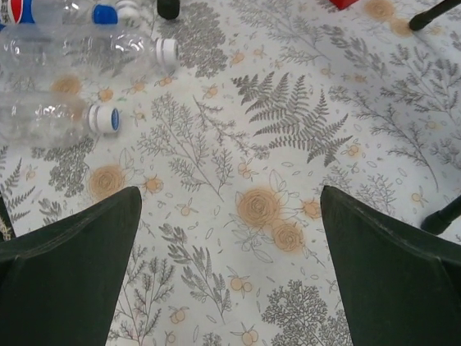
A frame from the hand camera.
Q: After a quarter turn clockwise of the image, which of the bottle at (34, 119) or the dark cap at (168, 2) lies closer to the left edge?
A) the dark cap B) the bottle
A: B)
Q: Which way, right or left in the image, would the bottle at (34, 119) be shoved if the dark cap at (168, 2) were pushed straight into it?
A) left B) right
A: A)
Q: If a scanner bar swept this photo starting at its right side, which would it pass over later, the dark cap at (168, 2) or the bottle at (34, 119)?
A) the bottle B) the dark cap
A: A)
